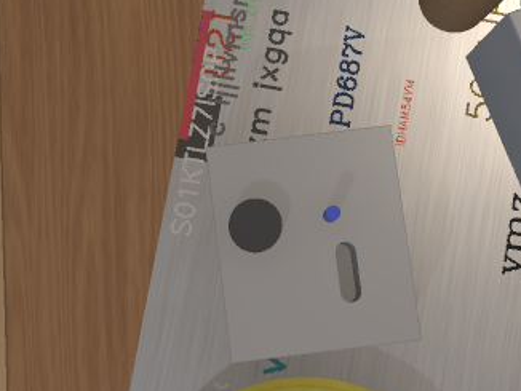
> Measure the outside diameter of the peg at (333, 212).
0.007m
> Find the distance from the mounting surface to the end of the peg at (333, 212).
0.012m
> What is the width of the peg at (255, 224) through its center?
0.026m
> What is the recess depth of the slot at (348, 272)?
0.015m
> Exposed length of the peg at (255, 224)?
0.006m
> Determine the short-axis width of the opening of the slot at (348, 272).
0.010m
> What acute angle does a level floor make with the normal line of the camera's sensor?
81 deg
